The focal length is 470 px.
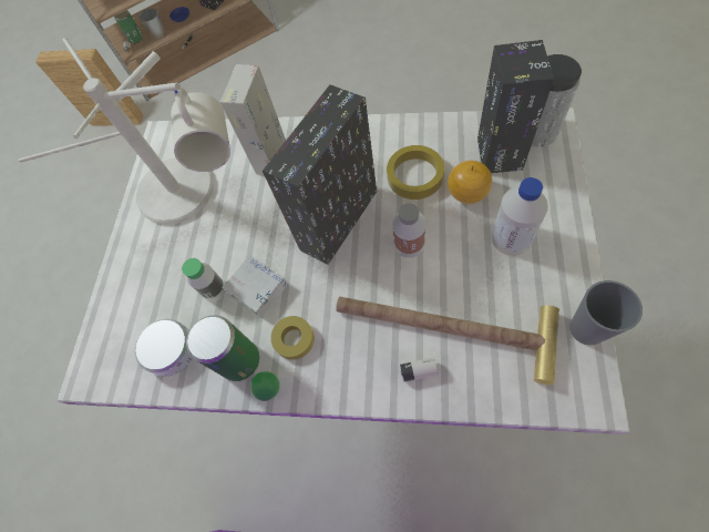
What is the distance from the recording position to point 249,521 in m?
1.382

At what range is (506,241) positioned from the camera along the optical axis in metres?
0.721

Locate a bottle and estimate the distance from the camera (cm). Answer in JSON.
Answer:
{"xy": [409, 231], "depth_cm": 70.3}

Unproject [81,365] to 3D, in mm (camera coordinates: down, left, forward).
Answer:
(160, 440, 757)

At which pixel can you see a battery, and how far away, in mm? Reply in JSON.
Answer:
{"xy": [419, 369], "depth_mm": 667}

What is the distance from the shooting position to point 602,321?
2.249ft

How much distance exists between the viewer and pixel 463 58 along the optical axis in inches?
81.90

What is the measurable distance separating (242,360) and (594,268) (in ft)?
1.803

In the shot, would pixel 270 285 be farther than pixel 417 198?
No

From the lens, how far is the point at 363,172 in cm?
74.4

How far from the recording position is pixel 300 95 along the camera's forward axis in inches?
82.47

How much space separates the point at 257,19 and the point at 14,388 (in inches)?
76.02

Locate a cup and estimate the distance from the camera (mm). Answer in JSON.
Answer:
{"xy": [607, 311], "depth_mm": 665}

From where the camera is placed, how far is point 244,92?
0.720 metres

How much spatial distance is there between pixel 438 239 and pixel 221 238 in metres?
0.378

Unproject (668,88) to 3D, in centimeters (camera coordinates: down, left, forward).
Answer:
(-71.3, -125.9, 188.3)

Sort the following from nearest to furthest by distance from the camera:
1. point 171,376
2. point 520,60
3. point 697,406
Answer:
point 520,60
point 171,376
point 697,406

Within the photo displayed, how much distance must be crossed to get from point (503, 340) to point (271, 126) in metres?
0.526

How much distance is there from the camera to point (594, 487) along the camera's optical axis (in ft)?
4.329

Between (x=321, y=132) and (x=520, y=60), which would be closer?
(x=321, y=132)
